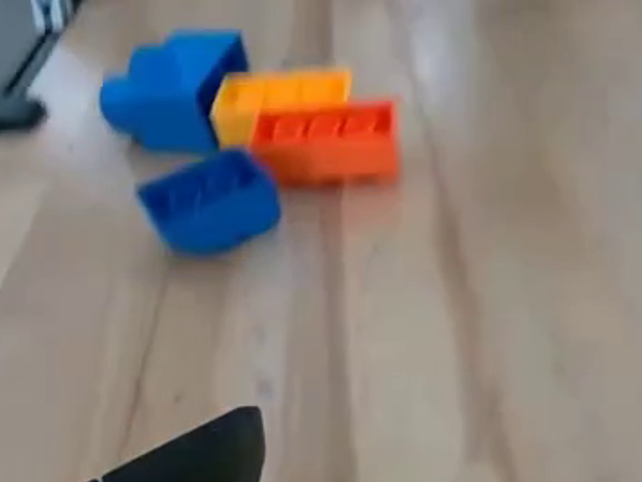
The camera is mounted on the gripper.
What horizontal-and-vertical displacement aligns the gripper with the yellow brick at column 300, row 89? (in centimetres)
left by 6.3 centimetres / up by 6.6 centimetres
How far should the end effector advance along its axis to be level with the yellow brick at column 300, row 89? (in centimetres)
around 20.7 centimetres
